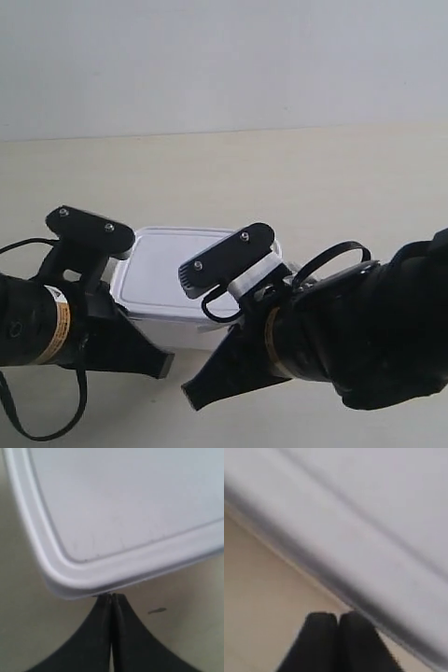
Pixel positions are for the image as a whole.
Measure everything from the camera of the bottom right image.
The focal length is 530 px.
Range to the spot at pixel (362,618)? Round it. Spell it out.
eleven centimetres
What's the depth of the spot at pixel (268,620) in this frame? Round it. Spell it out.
eighteen centimetres
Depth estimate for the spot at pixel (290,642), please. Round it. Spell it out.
eighteen centimetres
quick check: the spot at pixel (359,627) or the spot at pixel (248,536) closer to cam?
the spot at pixel (359,627)
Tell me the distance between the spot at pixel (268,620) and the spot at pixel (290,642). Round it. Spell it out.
one centimetre
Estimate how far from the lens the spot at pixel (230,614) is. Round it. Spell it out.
eighteen centimetres
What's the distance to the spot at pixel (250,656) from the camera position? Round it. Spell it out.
eighteen centimetres
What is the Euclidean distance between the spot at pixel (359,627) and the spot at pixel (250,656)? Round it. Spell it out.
eight centimetres
